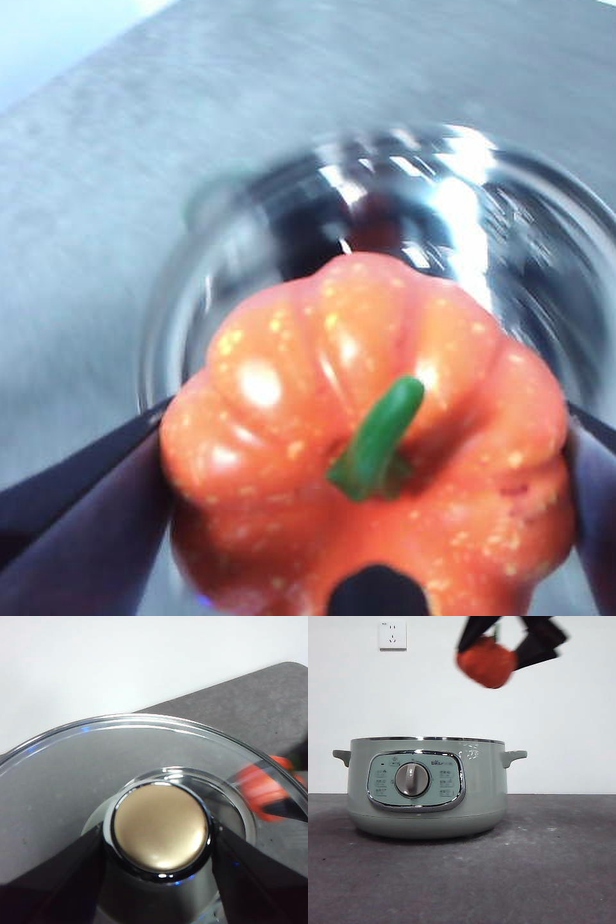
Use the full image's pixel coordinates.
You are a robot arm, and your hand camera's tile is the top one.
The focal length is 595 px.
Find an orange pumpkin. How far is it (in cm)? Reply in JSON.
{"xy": [371, 471], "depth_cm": 8.3}
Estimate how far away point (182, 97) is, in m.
0.630
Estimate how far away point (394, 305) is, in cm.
9.5
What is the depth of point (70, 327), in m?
0.475
